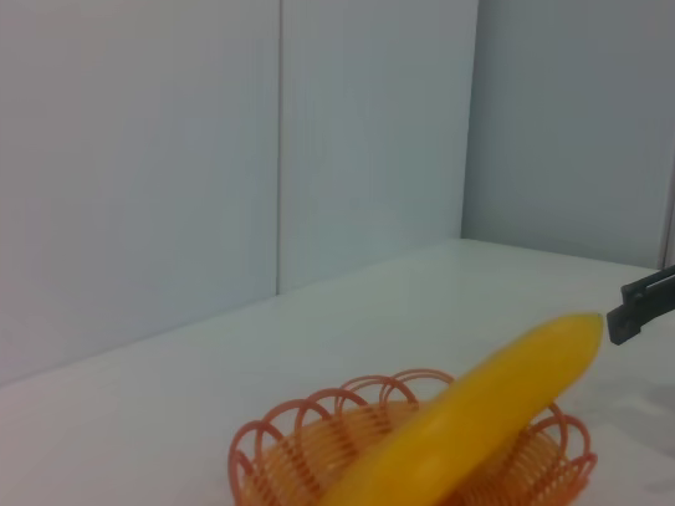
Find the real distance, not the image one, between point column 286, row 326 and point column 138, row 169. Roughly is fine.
approx 0.17 metres
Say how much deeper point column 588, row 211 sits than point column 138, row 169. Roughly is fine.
My estimate is 0.35 metres.
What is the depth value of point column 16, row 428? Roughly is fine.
Maybe 0.42 metres.
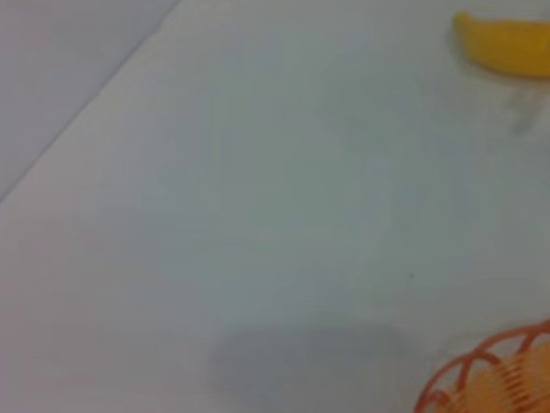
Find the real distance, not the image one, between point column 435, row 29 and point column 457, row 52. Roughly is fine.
approx 0.03 metres
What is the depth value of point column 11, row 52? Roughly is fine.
Maybe 0.38 metres.
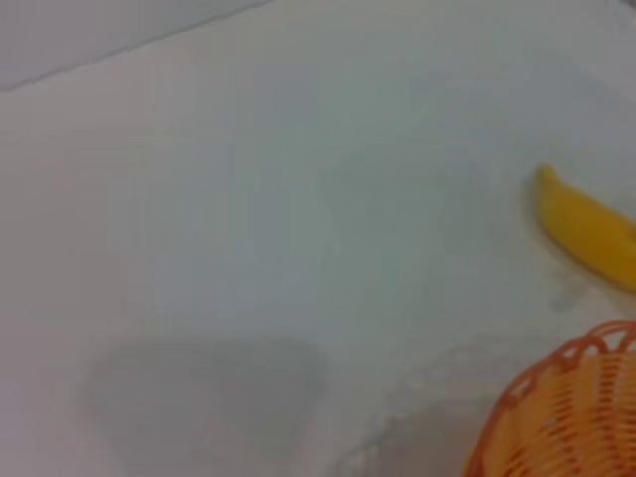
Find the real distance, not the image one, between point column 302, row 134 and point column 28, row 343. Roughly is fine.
approx 0.22 metres
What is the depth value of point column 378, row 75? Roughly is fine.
Maybe 0.48 metres.
